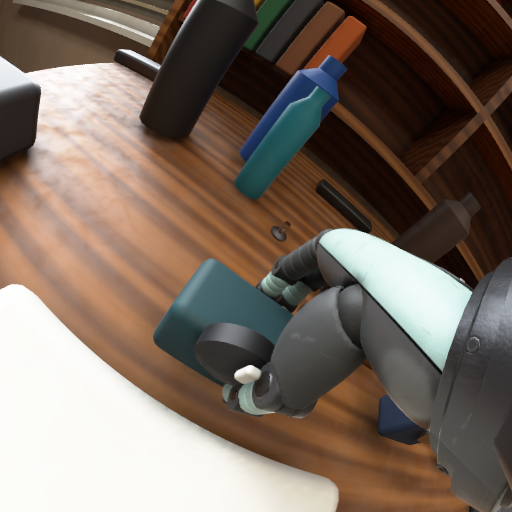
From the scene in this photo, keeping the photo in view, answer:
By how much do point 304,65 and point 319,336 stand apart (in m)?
0.66

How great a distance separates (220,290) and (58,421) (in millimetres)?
115

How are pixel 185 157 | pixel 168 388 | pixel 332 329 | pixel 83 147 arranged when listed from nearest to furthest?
pixel 332 329 < pixel 168 388 < pixel 83 147 < pixel 185 157

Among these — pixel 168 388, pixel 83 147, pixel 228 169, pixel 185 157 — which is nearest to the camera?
pixel 168 388

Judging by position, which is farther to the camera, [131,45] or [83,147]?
[131,45]

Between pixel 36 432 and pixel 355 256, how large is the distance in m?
0.16

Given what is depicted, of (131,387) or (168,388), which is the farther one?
(168,388)

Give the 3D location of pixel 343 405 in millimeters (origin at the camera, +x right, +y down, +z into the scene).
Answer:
(103, 176, 249)

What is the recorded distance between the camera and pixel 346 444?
216mm

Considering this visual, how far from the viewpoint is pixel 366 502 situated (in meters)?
0.17

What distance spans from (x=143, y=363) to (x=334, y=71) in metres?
0.47

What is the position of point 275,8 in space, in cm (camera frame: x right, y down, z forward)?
(4.5, -56.9, 37.9)

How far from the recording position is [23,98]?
13.9 cm

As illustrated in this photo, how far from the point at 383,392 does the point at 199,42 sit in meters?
0.56

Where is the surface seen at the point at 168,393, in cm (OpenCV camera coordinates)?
(-6.7, 10.6, 16.6)

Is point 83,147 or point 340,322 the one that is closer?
point 340,322

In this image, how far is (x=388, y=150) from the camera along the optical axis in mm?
552

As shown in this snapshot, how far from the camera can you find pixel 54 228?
0.18 metres

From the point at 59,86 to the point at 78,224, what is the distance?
14.15 inches

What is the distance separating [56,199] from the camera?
19.7 cm

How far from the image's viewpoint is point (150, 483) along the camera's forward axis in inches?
3.13

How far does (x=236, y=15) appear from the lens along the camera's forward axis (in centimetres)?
22.2

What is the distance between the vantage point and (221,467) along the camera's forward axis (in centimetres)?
10.3
